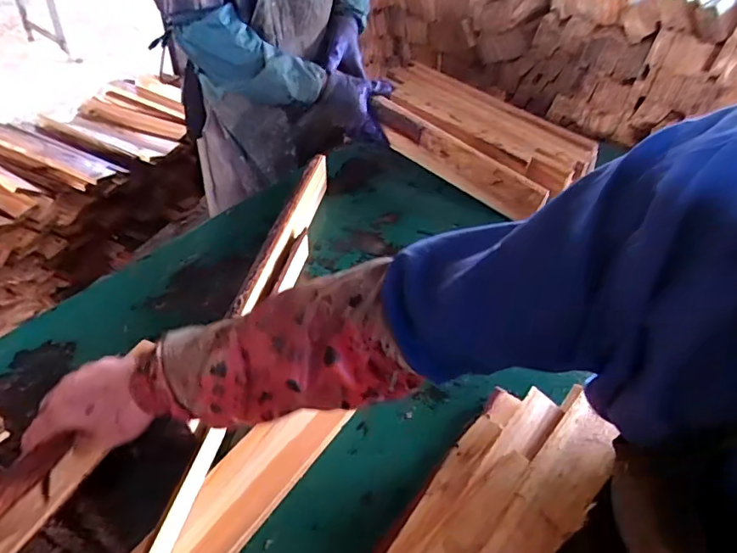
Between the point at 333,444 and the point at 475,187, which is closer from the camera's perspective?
the point at 333,444

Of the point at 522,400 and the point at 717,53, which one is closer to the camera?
the point at 522,400

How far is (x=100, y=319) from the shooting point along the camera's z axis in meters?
0.693

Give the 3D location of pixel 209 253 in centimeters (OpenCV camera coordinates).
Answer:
(-26.2, -3.8, 80.5)

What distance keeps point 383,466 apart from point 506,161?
23.06 inches

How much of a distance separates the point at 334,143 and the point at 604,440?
2.593 ft

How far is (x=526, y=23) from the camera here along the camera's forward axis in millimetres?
1244

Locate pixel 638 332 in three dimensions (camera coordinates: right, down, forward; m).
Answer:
(0.156, 0.032, 0.282)

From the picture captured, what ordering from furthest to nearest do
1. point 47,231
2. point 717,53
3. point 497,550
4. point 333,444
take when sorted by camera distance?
point 47,231
point 717,53
point 333,444
point 497,550

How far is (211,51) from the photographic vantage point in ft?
2.802

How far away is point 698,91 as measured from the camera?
1030mm

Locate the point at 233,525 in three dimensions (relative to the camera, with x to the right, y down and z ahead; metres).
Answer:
(-0.135, 0.250, 0.491)

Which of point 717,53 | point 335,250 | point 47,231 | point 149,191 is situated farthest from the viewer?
point 149,191

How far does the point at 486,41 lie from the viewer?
1.322 meters

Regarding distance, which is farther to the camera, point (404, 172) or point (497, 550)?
point (404, 172)

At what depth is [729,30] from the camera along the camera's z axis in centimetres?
94.9

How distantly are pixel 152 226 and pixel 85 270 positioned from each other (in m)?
0.324

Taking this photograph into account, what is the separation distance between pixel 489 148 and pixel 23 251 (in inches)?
50.10

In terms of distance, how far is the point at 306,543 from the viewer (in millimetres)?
501

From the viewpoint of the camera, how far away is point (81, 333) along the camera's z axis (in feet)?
2.219

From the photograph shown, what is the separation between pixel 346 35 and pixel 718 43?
730 millimetres

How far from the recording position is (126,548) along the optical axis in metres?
0.487

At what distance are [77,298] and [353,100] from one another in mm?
600
